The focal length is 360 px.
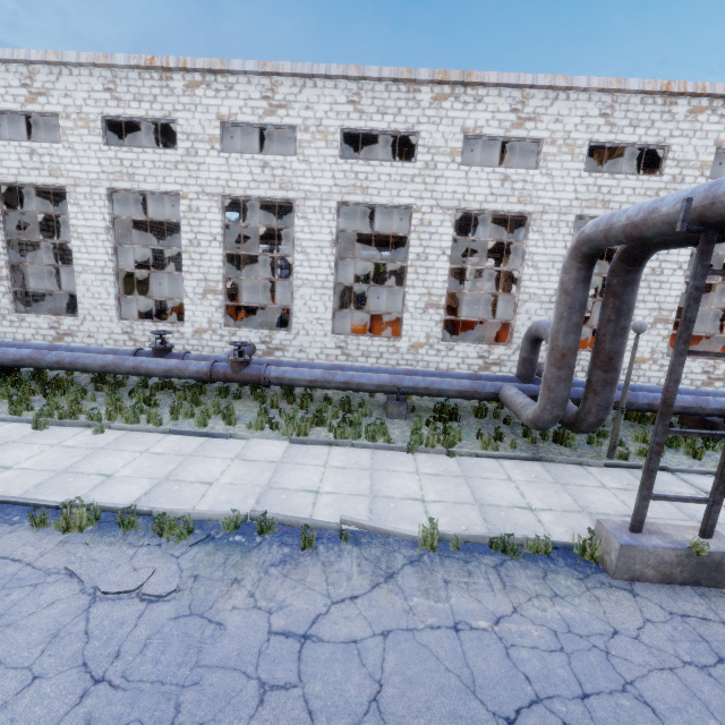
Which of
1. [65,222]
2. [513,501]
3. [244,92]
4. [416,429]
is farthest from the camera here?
[65,222]

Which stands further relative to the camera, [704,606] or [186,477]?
[186,477]

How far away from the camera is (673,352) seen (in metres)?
4.75

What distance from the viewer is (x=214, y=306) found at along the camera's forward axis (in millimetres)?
14867

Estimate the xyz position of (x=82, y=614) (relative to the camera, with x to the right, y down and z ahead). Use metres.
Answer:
(-3.21, 2.88, 4.15)

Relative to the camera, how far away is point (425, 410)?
11836mm

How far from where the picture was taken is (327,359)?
15.1 meters

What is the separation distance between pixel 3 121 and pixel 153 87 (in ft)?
25.0

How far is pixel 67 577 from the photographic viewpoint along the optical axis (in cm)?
464

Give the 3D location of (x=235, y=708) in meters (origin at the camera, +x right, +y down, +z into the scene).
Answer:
(-1.17, 3.19, 3.34)

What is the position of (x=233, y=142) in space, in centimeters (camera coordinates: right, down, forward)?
(-732, -1255, 2064)

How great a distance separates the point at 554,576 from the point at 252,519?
15.1 feet

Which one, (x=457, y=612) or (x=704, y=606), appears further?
(x=704, y=606)

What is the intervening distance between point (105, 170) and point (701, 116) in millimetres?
21917

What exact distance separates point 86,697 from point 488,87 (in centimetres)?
1747

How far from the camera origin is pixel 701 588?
16.8ft

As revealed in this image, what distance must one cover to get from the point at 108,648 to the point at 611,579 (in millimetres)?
6366

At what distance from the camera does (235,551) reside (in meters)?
5.26

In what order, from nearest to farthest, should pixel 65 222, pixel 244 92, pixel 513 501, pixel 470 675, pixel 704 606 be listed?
pixel 470 675 → pixel 704 606 → pixel 513 501 → pixel 244 92 → pixel 65 222

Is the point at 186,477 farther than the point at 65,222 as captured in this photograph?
No

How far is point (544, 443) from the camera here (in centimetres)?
980

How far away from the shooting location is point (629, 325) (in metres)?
7.38

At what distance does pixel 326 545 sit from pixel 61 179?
1719 cm
